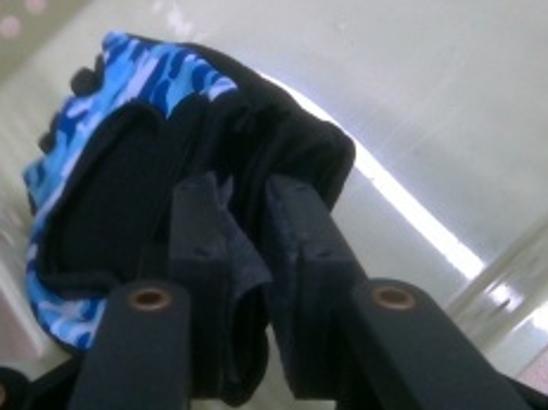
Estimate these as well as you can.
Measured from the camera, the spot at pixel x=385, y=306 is 6.8 centimetres away.
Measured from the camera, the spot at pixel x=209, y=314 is 7.2 centimetres away.
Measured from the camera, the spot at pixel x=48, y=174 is 15.4 centimetres away.
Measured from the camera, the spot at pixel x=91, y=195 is 11.8 centimetres away.
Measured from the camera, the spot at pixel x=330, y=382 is 7.5 centimetres away.
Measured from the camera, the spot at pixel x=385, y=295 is 7.0 centimetres away.
